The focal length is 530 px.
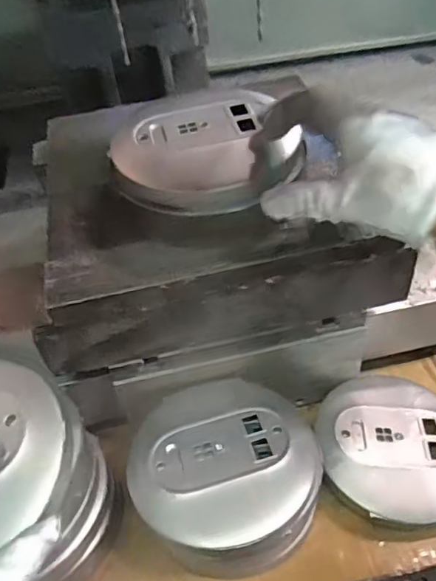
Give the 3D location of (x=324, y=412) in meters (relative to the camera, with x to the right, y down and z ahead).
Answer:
(0.093, 0.106, 0.452)

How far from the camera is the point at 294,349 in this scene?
1.463ft

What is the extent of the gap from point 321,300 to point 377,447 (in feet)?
0.45

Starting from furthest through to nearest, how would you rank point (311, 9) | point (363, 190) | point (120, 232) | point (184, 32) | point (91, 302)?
point (311, 9), point (184, 32), point (120, 232), point (91, 302), point (363, 190)

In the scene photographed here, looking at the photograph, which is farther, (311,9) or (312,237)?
(311,9)

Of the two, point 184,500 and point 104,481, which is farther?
point 104,481

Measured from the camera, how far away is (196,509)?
1.145 feet

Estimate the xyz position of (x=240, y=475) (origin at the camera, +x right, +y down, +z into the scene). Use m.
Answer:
(0.016, 0.130, 0.364)

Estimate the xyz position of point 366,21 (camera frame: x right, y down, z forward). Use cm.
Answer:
(28.6, -51.5, 101.7)

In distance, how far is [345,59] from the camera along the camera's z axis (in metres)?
1.06

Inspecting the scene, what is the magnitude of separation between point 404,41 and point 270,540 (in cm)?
101.5

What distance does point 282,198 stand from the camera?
317 mm

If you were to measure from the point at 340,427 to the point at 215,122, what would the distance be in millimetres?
265

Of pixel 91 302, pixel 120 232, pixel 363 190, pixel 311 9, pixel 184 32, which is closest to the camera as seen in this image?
pixel 363 190

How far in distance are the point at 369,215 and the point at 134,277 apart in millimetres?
154

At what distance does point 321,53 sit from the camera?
1.05 metres

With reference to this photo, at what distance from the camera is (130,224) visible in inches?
15.83

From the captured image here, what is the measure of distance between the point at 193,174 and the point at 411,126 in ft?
0.46

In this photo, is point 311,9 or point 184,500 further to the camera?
point 311,9

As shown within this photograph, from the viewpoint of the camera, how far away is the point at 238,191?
1.148 ft

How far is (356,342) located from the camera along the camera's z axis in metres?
0.46

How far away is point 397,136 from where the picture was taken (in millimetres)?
295

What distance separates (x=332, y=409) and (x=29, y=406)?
0.26 meters
